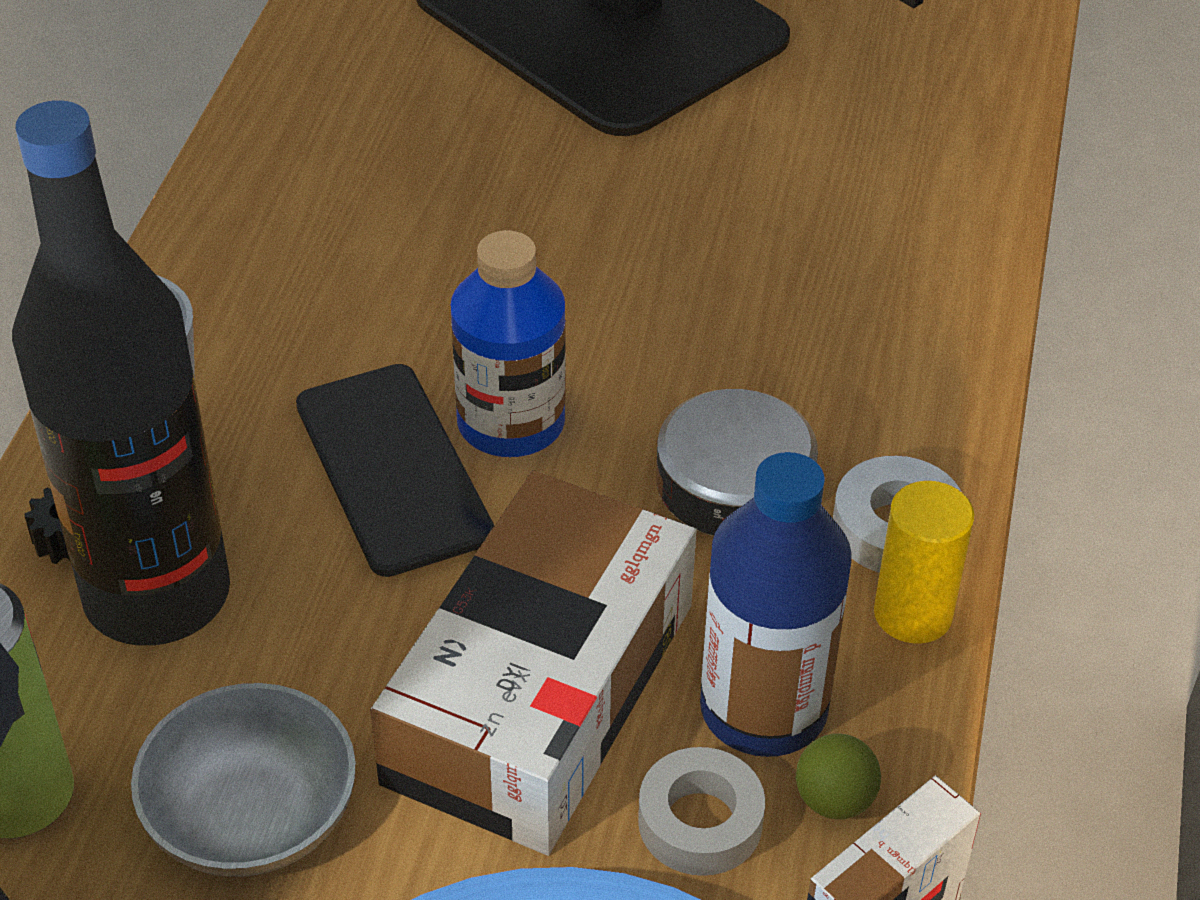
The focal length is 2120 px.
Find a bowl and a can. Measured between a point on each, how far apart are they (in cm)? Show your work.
Bowl: pixel (244, 779), depth ≈ 100.8 cm
Can: pixel (723, 452), depth ≈ 111.5 cm
Gap across the image ≈ 28.1 cm
Depth gap = 111.5 - 100.8 = 10.7 cm
Total distance = sqrt(gap across the image^2 + depth gap^2) = sqrt(28.1^2 + 10.7^2) = 30.1 cm
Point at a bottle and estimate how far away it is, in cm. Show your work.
Position in the image: (774, 613)
Edges: (708, 598), (843, 610)
Size in pixels = sqrt((843 - 708)^2 + (610 - 598)^2) = 136 px
Actual size ≈ 6.1 cm
Depth = focal length * actual size / size in pixels = 2120 * 6.1 / 136 = 95.1 cm
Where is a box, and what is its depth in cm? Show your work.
Position in the image: (534, 661)
Edges: (443, 811), (620, 501)
Size in pixels = sqrt((620 - 443)^2 + (811 - 501)^2) = 357 px
Actual size ≈ 17.6 cm
Depth = focal length * actual size / size in pixels = 2120 * 17.6 / 357 = 104.5 cm
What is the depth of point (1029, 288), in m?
1.257
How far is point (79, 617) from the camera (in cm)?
107.9
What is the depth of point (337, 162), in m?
1.329
